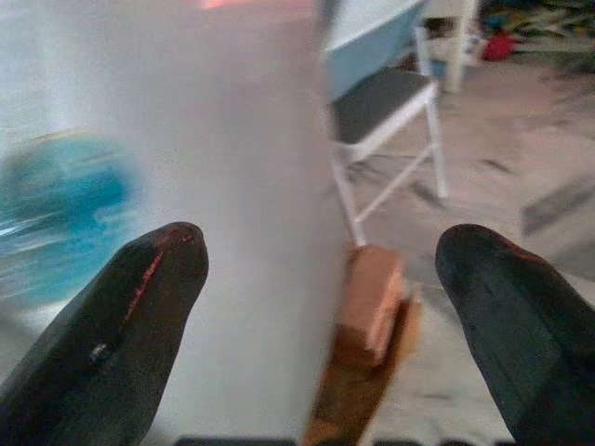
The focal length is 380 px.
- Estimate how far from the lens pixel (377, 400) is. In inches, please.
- Looks like 28.3 inches.
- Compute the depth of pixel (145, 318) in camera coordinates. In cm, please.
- Approximately 6.7 centimetres.
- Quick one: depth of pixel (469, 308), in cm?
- Estimated at 8.8 centimetres.
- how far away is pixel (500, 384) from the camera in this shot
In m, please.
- Pixel (500, 384) sits about 0.076 metres away.
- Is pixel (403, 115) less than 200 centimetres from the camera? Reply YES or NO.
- YES
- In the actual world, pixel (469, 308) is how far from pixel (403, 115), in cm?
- I get 82.7 centimetres.
